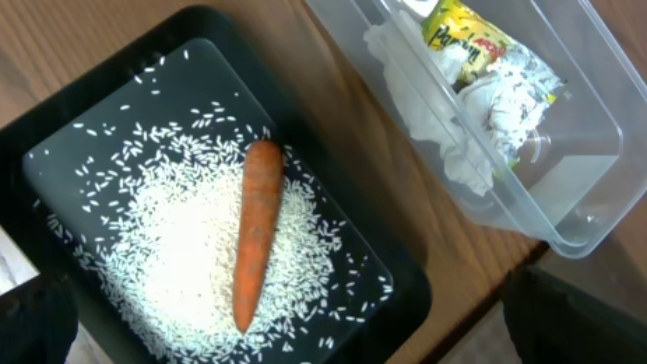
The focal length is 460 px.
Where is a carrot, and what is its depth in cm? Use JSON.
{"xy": [263, 165], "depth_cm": 31.1}
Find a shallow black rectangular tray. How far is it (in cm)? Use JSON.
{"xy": [2, 188], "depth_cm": 28.7}
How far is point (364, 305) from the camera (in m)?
0.345
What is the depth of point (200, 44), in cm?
33.4
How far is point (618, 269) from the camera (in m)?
0.409
